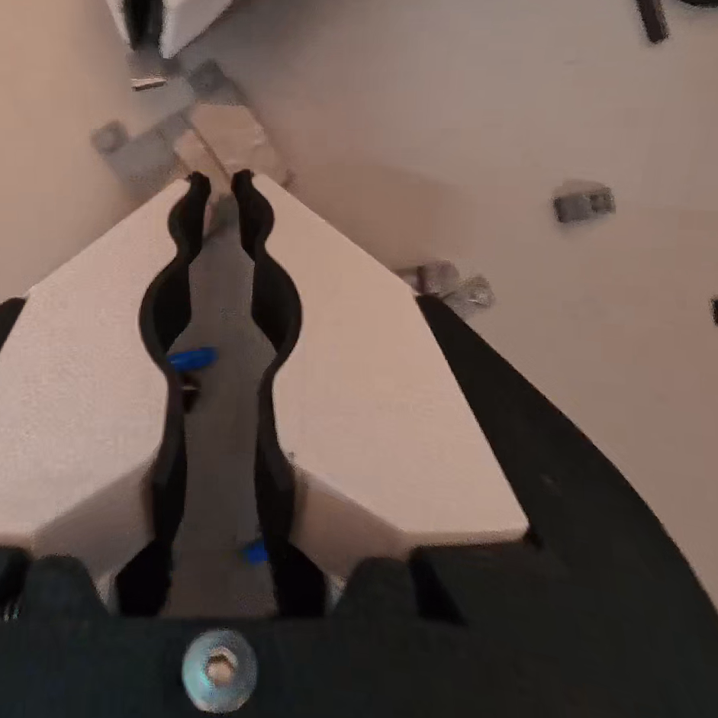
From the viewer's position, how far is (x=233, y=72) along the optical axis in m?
0.158

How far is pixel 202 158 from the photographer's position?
156 millimetres

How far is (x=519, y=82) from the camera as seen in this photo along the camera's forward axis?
0.617 ft

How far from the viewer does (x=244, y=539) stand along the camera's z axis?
6.82 inches

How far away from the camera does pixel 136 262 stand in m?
0.095

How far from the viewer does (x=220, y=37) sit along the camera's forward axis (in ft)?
0.509

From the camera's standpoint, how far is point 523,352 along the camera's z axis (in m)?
0.196

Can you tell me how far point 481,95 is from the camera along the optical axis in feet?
0.605
